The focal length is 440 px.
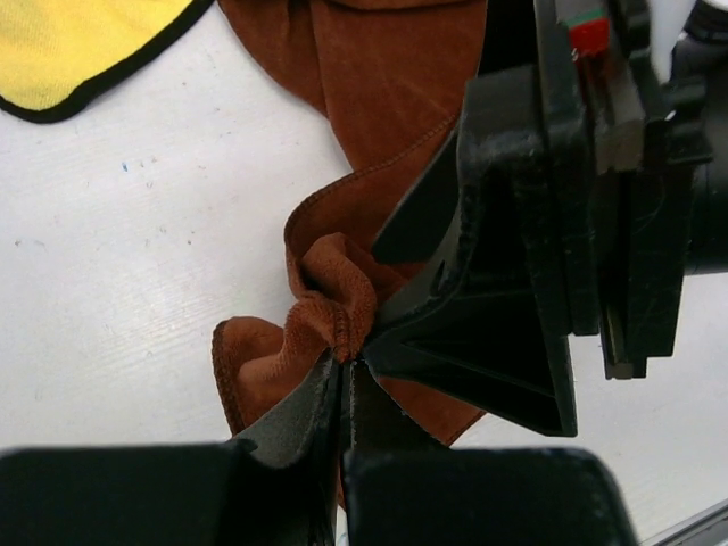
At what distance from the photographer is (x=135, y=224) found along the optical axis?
0.277m

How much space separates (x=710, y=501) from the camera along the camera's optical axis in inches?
11.74

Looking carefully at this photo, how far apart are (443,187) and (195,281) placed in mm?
180

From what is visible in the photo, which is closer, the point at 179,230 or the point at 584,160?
the point at 584,160

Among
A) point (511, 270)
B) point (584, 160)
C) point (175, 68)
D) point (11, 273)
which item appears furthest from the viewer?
point (175, 68)

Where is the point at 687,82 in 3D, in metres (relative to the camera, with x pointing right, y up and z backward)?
(0.048, 0.029, -0.066)

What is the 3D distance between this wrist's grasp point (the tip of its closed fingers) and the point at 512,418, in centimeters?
5.6

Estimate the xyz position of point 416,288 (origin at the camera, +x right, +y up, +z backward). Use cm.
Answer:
(1.2, -0.3, -12.0)

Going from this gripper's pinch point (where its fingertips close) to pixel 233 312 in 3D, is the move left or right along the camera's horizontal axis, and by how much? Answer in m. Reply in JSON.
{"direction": "left", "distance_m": 0.078}

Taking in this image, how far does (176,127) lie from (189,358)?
0.149 meters

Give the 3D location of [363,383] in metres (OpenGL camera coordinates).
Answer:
(-0.002, -0.025, -0.105)

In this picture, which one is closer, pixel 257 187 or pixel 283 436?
pixel 283 436

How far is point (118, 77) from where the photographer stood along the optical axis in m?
0.282

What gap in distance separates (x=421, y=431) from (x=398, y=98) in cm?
25.6

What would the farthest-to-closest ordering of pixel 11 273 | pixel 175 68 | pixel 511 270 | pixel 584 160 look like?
pixel 175 68 → pixel 11 273 → pixel 511 270 → pixel 584 160

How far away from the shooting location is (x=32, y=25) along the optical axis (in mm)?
275

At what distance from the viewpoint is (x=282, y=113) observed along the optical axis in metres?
0.295

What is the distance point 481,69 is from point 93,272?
0.835ft

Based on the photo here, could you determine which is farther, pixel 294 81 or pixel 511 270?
pixel 294 81

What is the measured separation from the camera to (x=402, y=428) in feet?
0.260

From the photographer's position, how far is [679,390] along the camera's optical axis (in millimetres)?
304

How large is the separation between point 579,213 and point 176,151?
0.908 feet

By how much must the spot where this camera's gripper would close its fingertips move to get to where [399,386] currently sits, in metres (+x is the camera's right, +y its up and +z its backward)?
(0.026, -0.045, -0.132)

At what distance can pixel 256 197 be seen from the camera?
0.287 metres

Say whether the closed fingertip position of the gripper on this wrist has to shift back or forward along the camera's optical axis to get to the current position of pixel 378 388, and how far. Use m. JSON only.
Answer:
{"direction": "back", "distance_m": 0.046}

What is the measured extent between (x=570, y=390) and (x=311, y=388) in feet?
0.212

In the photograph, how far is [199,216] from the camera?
0.282 m
